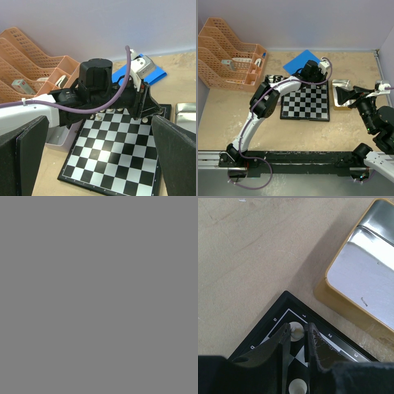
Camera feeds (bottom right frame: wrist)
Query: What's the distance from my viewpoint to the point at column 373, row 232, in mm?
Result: around 211 mm
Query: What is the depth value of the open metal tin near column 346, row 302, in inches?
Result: around 5.8 in
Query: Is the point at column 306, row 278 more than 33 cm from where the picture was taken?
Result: no
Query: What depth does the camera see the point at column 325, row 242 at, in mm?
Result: around 209 mm
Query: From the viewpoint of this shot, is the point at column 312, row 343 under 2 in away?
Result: no
